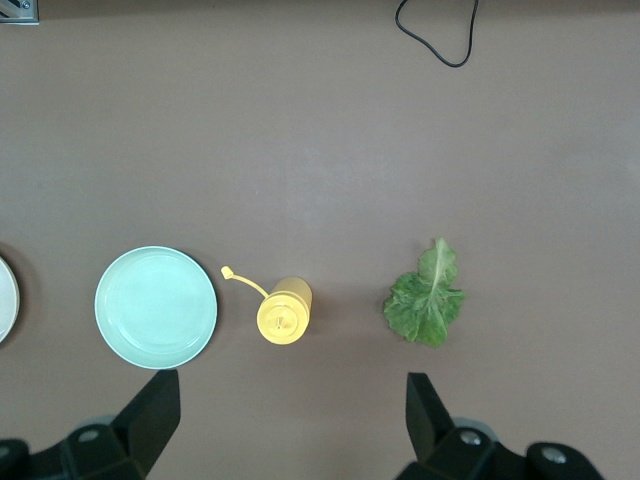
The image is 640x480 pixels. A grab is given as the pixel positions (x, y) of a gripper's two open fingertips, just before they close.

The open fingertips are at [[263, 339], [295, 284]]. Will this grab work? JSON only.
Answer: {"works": true}

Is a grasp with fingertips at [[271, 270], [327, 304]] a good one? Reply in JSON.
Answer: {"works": false, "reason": "slips"}

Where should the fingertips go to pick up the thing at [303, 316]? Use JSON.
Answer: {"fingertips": [[255, 299], [313, 330]]}

